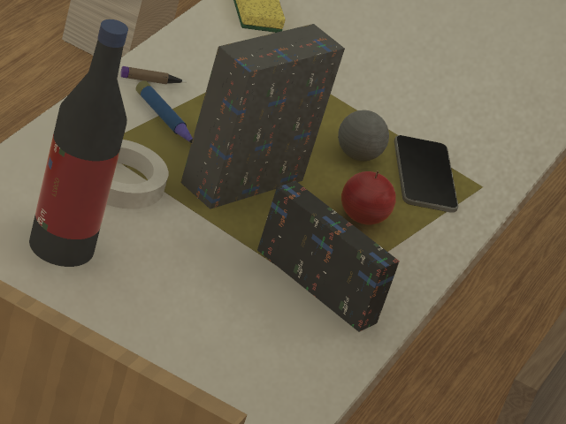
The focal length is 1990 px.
the box at (261, 114) camera range ... 7.8 feet
camera-to-point at (212, 124) distance ... 7.9 feet
depth reading for the marker at (164, 109) ... 8.4 feet
camera range to the point at (193, 162) ... 8.0 feet
the phone at (425, 174) distance from lens ... 8.6 feet
sensor-to-point at (397, 68) distance ... 9.3 feet
the point at (395, 137) z distance from camera ... 8.8 feet
